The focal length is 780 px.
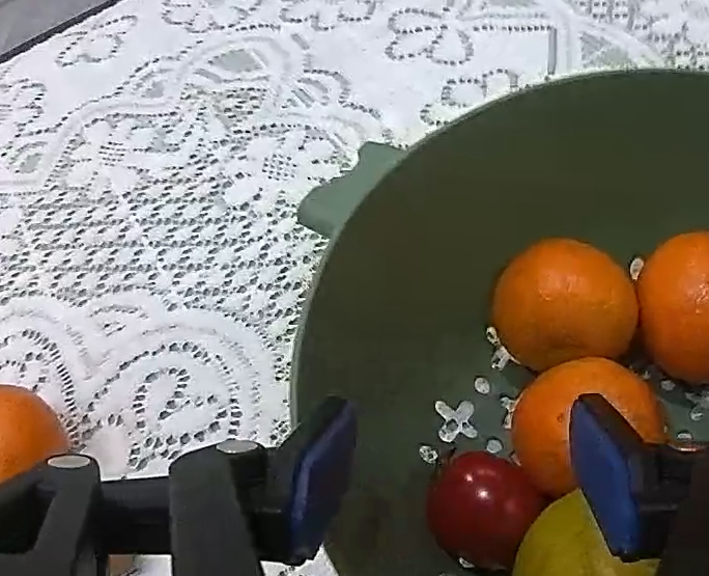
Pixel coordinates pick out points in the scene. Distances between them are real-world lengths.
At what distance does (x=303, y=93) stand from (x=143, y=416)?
17.3cm

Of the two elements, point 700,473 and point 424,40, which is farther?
point 424,40

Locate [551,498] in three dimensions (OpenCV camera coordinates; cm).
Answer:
(5.4, 6.0, 20.7)

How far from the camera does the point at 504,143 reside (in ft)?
0.722

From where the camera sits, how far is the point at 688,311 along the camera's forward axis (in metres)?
0.214

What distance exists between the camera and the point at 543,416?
207mm

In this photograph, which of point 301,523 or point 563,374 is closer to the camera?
point 301,523

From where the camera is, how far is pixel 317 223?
201 mm

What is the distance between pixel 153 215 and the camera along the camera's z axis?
0.327m

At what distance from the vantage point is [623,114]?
221 mm

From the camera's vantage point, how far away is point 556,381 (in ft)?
0.695

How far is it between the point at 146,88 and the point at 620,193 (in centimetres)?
25.4

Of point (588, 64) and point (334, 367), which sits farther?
point (588, 64)

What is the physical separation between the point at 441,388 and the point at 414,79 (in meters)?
0.173

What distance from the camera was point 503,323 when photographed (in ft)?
0.763

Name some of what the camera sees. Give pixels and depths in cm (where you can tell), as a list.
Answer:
- green bowl [665,149]: 22.7 cm
- white lace tablecloth [95,181]

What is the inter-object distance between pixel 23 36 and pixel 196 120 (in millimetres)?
1091

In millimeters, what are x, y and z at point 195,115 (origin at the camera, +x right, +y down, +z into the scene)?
(-78, -81, 362)
